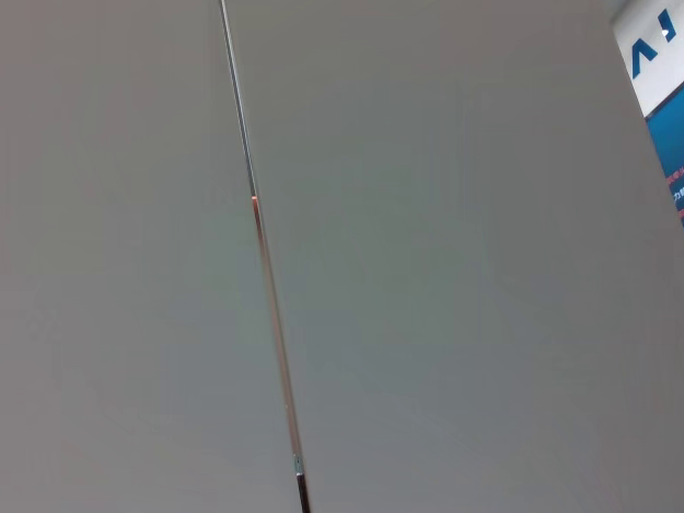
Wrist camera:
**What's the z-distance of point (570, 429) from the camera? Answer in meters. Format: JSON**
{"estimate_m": 0.550}

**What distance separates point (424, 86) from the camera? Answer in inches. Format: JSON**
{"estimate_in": 23.6}

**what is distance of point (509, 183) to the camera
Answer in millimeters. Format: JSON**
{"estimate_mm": 594}

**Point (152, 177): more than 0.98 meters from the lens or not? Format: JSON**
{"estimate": false}

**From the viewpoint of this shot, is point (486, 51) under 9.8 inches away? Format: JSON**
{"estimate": false}

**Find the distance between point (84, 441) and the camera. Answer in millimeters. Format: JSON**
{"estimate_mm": 473}

